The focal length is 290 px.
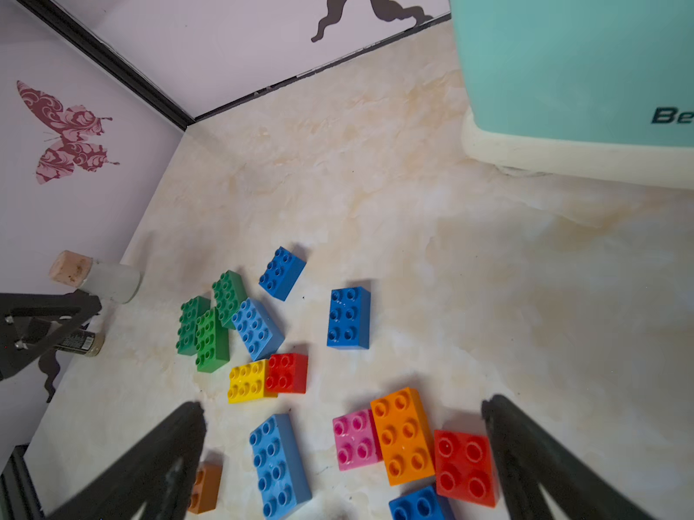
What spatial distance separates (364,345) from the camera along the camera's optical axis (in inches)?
10.09

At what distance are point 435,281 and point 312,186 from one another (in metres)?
0.222

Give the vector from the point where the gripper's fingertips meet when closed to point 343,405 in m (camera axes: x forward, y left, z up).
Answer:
(0.157, 0.004, -0.068)

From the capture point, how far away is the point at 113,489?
0.063m

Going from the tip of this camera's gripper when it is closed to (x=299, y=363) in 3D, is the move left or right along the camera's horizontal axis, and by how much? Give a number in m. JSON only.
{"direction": "left", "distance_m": 0.045}

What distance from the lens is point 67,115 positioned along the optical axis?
2.044ft

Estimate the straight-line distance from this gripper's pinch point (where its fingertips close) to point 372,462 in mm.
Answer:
136

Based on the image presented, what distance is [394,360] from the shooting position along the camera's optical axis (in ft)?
0.803

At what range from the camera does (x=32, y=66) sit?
581 millimetres

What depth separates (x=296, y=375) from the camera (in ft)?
0.892

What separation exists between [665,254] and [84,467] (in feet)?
2.234

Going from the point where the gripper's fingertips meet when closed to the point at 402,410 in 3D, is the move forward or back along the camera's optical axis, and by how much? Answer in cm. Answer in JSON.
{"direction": "forward", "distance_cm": 10.8}

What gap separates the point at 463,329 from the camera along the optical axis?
22.6 centimetres

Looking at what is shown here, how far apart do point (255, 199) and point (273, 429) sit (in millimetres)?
315

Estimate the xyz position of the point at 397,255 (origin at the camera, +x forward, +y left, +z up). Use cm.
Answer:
(28.4, -4.9, 0.5)

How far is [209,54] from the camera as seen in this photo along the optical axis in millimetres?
591

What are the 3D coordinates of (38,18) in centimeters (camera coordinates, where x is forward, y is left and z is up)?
(58.4, 63.8, 46.5)

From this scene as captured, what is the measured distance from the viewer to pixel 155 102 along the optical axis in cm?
72.7

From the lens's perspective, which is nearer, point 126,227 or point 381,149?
point 381,149

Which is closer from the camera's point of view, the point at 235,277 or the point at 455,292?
the point at 455,292

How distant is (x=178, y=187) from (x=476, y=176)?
636 millimetres

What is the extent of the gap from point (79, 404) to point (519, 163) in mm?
720

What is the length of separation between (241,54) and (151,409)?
593 millimetres

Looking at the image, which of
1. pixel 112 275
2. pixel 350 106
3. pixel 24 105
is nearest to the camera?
pixel 350 106

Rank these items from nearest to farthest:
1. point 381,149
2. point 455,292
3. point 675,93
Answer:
point 675,93, point 455,292, point 381,149

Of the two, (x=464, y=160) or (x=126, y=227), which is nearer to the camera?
(x=464, y=160)

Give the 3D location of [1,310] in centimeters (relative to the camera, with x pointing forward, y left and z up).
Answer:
(24.1, 28.8, -3.9)
